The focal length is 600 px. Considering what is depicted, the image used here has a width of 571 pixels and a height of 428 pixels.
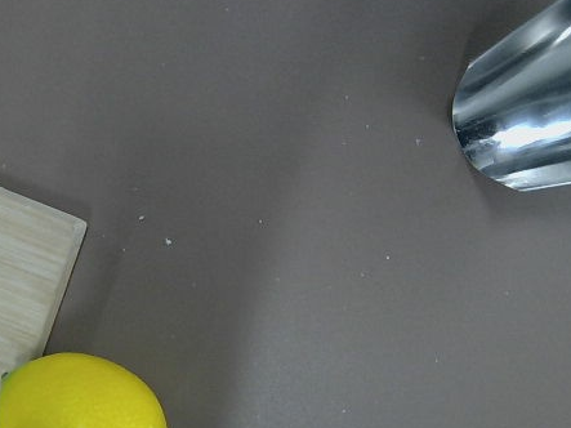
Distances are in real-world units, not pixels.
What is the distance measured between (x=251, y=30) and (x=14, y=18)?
0.422 ft

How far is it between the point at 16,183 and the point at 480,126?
249mm

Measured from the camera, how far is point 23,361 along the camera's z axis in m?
0.314

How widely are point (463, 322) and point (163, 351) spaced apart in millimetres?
162

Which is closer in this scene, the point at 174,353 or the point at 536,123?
the point at 536,123

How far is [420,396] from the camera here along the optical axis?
32.0cm

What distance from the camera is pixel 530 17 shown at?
1.003 feet

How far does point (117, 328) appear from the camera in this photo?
0.326 m

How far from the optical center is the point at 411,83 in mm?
311

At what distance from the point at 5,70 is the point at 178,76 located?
95 mm

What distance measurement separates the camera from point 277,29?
12.32 inches

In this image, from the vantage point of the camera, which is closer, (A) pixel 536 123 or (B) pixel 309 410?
(A) pixel 536 123

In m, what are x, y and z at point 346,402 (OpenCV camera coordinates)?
(0.033, 0.102, 0.322)

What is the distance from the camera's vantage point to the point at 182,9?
315 mm

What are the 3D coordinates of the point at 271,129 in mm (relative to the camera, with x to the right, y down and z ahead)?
(-8, -45, 316)

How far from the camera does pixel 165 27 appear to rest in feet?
1.037

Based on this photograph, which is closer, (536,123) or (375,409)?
(536,123)

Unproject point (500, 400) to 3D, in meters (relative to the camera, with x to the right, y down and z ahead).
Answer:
(0.114, 0.099, 0.318)

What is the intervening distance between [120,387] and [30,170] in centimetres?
12.7

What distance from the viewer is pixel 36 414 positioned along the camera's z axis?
274mm

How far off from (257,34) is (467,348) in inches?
7.88
